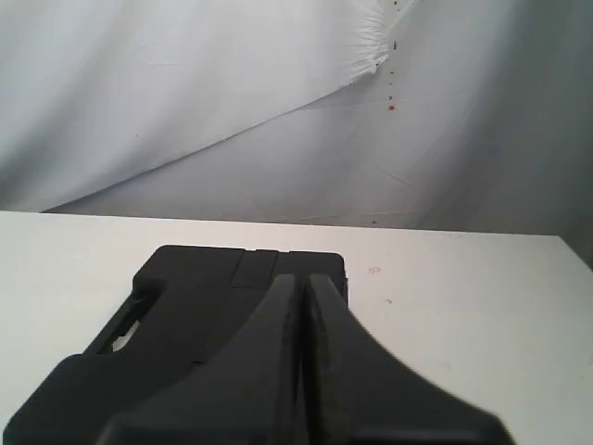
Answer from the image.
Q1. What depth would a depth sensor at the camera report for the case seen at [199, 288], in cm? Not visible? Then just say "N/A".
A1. 44

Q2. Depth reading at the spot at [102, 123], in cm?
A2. 94

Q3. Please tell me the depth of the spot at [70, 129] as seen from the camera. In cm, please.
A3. 95

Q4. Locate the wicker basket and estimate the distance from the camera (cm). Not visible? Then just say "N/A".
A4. N/A

